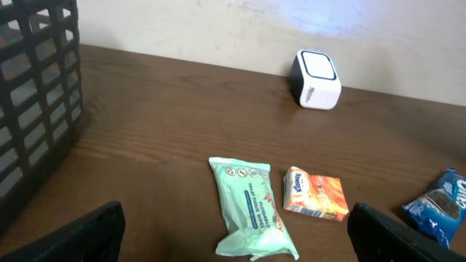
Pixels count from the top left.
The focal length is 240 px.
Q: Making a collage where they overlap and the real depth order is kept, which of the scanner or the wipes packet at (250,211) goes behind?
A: the scanner
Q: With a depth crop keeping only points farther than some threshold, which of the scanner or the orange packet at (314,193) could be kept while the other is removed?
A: the scanner
